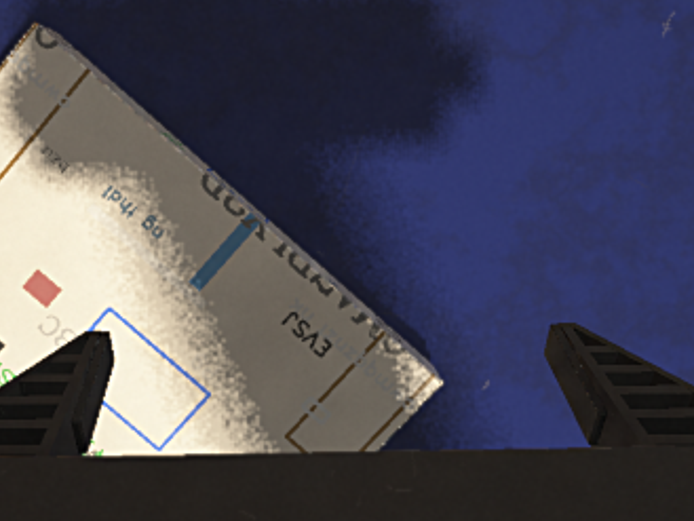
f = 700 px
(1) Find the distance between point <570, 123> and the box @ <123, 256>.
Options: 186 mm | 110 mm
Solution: 186 mm
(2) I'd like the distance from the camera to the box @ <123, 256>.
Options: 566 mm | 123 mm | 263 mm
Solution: 263 mm
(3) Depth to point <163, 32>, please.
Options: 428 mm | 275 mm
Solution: 275 mm
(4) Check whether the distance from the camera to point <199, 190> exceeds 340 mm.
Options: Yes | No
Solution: No
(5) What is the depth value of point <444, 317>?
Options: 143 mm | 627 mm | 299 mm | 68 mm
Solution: 299 mm
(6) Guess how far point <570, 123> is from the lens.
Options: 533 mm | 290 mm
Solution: 290 mm
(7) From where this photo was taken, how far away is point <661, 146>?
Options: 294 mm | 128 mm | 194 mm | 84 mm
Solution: 294 mm
